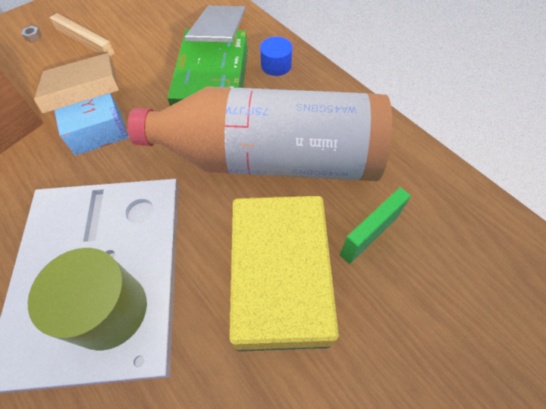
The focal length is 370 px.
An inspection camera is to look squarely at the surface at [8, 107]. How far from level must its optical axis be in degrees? 0°
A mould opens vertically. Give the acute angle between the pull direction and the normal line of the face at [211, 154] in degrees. 71°
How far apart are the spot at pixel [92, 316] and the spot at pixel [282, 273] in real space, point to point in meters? 0.113 m
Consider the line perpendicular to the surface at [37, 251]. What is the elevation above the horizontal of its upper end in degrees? 90°
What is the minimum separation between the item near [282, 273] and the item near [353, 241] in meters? 0.013 m
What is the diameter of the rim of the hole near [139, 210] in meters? 0.022 m
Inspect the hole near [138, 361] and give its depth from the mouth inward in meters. 0.004 m
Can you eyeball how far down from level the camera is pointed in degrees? 61°
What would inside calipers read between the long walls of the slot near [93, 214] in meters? 0.009 m
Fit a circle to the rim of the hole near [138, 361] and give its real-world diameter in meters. 0.007 m
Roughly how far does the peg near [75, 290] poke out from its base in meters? 0.047 m
